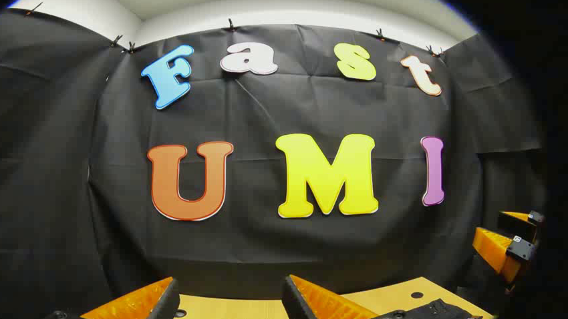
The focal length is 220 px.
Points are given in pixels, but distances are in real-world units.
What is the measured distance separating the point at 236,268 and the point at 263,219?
226 mm

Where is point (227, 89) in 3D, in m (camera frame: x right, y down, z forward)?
(-0.218, -0.344, 0.836)

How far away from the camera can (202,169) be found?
0.732m

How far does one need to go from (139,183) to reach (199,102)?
44.4 cm

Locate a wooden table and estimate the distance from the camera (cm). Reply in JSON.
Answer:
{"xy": [237, 313], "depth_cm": 50.9}

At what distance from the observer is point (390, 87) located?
86.1cm

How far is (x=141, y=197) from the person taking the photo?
25.56 inches

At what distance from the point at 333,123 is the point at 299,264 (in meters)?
0.591

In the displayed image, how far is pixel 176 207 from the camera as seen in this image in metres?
0.670

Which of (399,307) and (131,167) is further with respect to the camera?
(131,167)

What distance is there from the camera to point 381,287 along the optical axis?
67.8 centimetres

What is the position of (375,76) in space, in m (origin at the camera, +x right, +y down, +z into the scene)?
(0.446, -0.452, 0.874)

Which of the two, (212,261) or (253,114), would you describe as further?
(253,114)

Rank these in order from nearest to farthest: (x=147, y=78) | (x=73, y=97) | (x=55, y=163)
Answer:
(x=55, y=163) → (x=73, y=97) → (x=147, y=78)

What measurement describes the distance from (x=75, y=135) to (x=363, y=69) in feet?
4.172

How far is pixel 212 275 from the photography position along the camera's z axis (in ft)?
2.066

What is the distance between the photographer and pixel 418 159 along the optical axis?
0.786 metres
